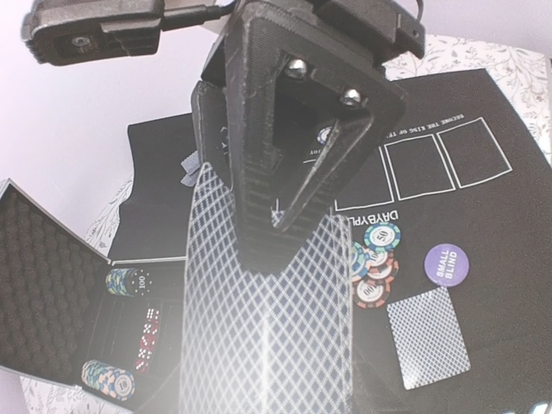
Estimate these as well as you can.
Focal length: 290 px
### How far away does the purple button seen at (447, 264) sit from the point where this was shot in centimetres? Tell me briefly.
The purple button seen at (447, 264) sits about 25.2 centimetres away.

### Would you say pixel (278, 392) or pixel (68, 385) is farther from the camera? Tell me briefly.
Pixel (68, 385).

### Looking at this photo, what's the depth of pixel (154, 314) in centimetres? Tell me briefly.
Approximately 33.2 centimetres.

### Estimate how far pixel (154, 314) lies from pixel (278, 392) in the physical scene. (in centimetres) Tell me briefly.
Around 32.1 centimetres.

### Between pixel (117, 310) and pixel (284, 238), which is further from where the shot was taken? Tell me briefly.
The farther one is pixel (117, 310).

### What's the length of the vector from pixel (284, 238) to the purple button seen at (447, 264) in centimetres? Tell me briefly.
Around 24.1 centimetres.

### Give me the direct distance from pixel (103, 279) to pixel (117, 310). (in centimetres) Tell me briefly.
Approximately 5.1 centimetres.

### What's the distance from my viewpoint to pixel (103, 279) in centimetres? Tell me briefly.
Estimated at 37.4 centimetres.

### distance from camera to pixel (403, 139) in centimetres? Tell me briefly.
The camera is 36.8 centimetres from pixel (403, 139).

